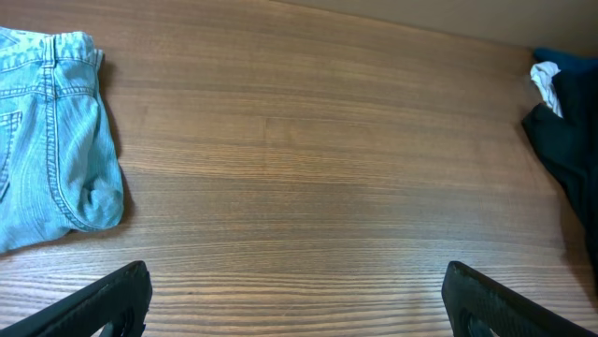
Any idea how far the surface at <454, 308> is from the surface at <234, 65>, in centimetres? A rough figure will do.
47 centimetres.
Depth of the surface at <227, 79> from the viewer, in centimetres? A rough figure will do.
46 centimetres.
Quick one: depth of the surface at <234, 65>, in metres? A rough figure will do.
0.48 metres.
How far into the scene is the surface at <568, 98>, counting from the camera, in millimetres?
585 millimetres.
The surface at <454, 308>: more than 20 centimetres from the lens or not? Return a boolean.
False
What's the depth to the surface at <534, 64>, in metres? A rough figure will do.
0.69 metres.
